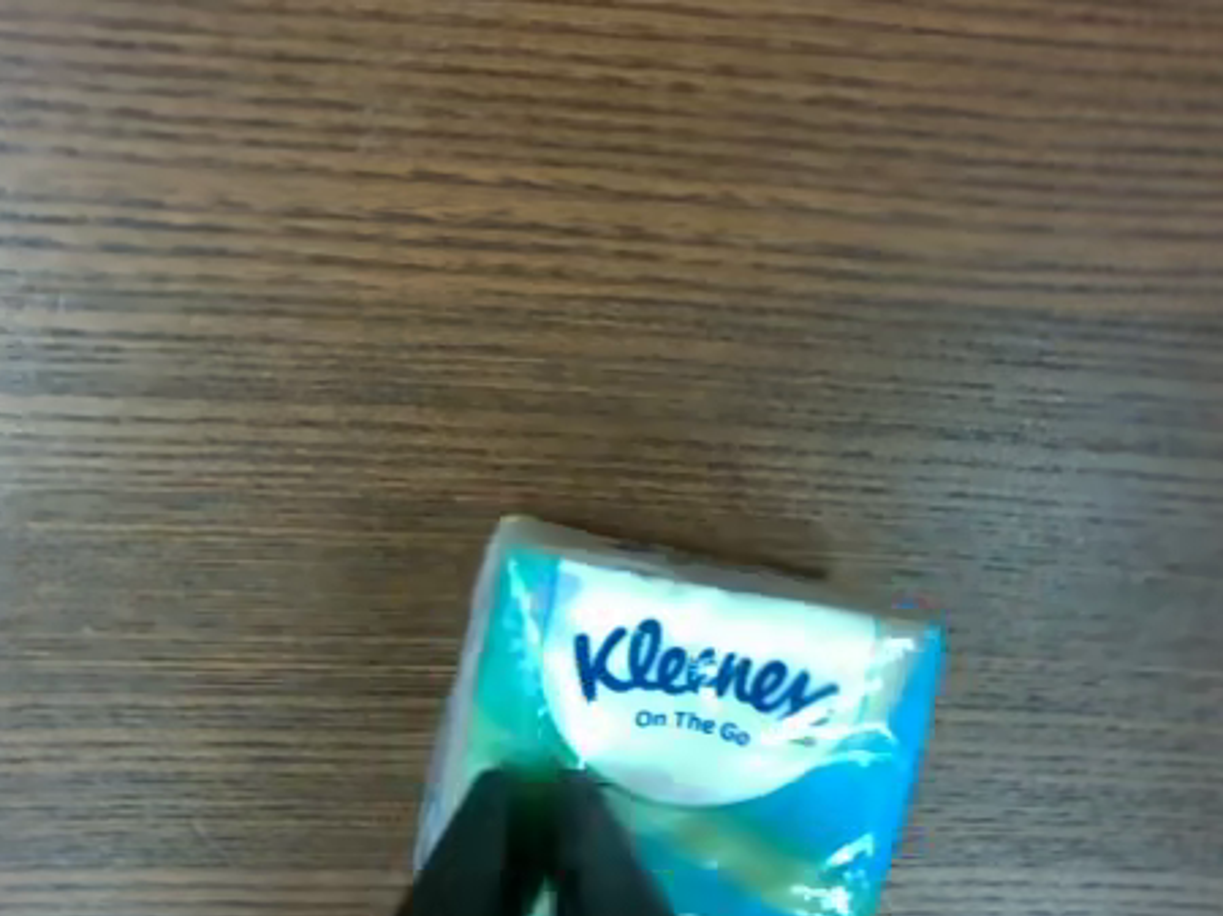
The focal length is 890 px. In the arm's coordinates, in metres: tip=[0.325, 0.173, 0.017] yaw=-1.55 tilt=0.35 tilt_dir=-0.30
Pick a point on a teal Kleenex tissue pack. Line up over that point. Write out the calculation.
Teal Kleenex tissue pack: at (694, 748)
Where the gripper would land: (511, 719)
Offset right in the picture ≈ 0.017 m
Offset up in the picture ≈ 0.008 m (measured parallel to the ground, though from here the point appears below the landing spot)
Picture right, in the arm's axes = (cos(yaw), sin(yaw)) = (cos(-1.55), sin(-1.55)) = (0.021, -1.000)
Picture up, in the arm's axes = (-sin(yaw), cos(yaw)) = (1.000, 0.021)
Move = offset right * picture right + offset up * picture up = 0.017 * (0.021, -1.000) + 0.008 * (1.000, 0.021) = (0.008, -0.017) m
Target = tip + move = (0.325, 0.173) + (0.008, -0.017) = (0.333, 0.156) m
Length of the move = sqrt(0.008^2 + (-0.017)^2) = 0.019 m
Lined up before moving (within 0.02 m)? 0.019 < 0.02, so yes
